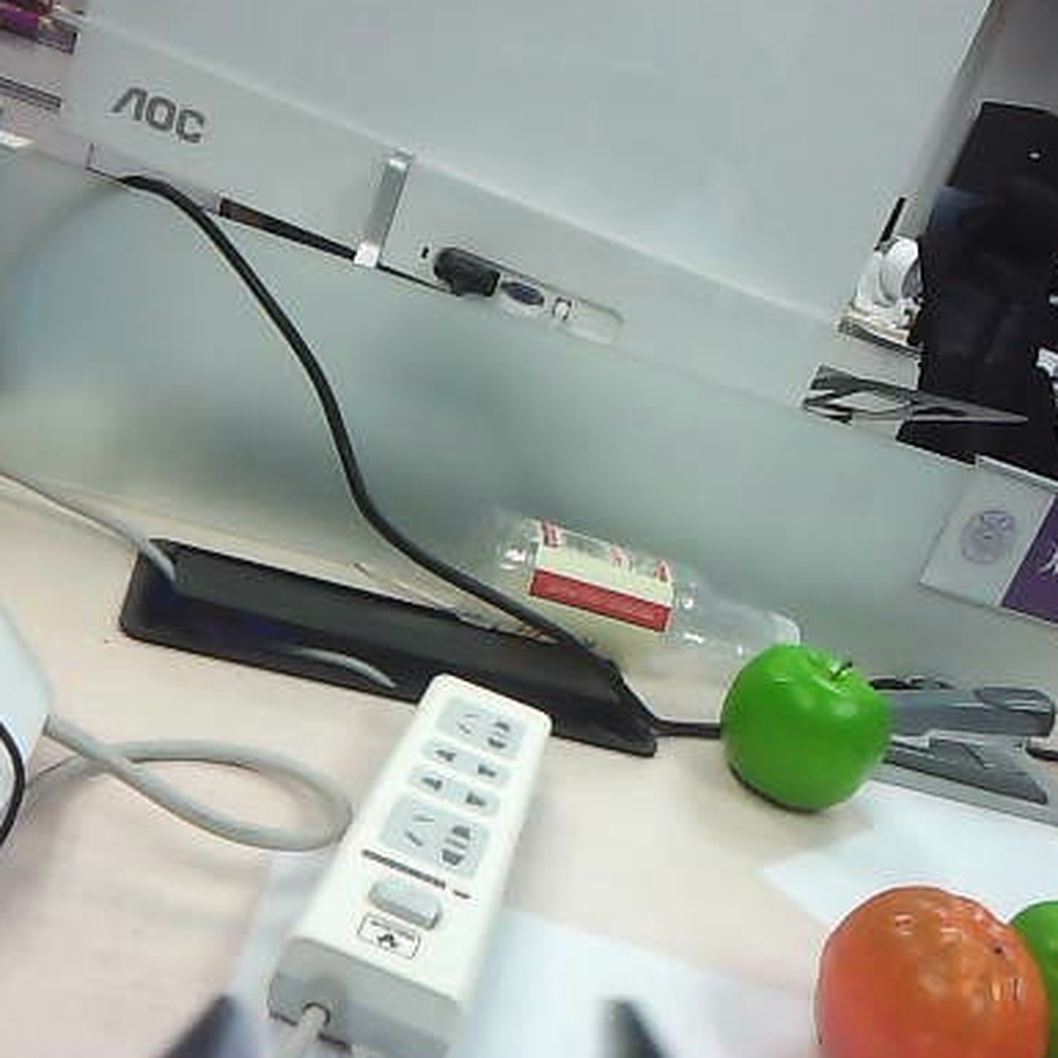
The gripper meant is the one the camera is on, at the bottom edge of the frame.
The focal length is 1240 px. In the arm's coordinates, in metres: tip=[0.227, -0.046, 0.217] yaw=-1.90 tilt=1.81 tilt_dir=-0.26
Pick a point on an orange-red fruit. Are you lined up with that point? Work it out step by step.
Orange-red fruit: at (930, 1012)
Spot straight below the gripper: below the image
Gap right in the image ≈ 0.180 m
Gap up in the image ≈ 0.261 m
Image right, in the arm's axes = (cos(yaw), sin(yaw)) = (cos(-1.90), sin(-1.90)) = (-0.323, -0.946)
Image up, in the arm's axes = (-sin(yaw), cos(yaw)) = (0.946, -0.323)
Move = gap right × image right + gap up × image up = 0.180 × (-0.323, -0.946) + 0.261 × (0.946, -0.323) = (0.189, -0.255) m
New position = tip + move = (0.227, -0.046) + (0.189, -0.255) = (0.416, -0.301) m
Length of the move = √(0.189² + (-0.255)²) = 0.317 m
Lined up (within 0.02 m)? 0.317 ≥ 0.02, so no
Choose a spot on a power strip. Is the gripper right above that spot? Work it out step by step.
Power strip: at (413, 872)
Spot straight below the gripper: below the image
Gap right in the image ≈ 0.012 m
Gap up in the image ≈ 0.278 m
Image right, in the arm's axes = (cos(yaw), sin(yaw)) = (cos(-1.90), sin(-1.90)) = (-0.323, -0.946)
Image up, in the arm's axes = (-sin(yaw), cos(yaw)) = (0.946, -0.323)
Move = gap right × image right + gap up × image up = 0.012 × (-0.323, -0.946) + 0.278 × (0.946, -0.323) = (0.259, -0.101) m
New position = tip + move = (0.227, -0.046) + (0.259, -0.101) = (0.486, -0.147) m
Length of the move = √(0.259² + (-0.101)²) = 0.278 m
Lined up (within 0.02 m)? 0.278 ≥ 0.02, so no
